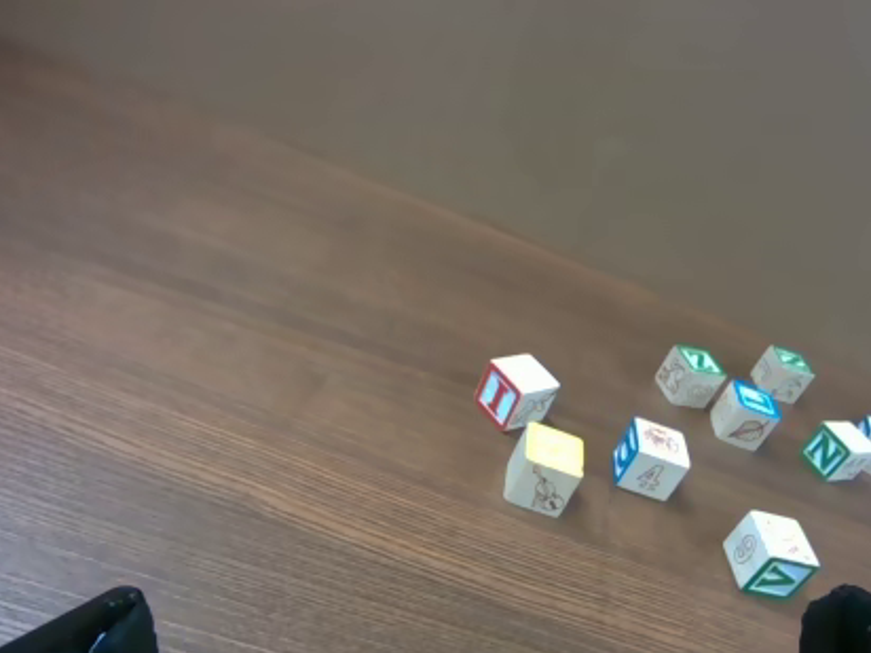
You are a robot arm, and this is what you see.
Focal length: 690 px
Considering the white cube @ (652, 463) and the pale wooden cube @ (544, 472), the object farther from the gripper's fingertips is the white cube.
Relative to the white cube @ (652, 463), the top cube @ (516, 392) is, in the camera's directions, 7.2 cm to the left, 3.8 cm up and 0.0 cm back.
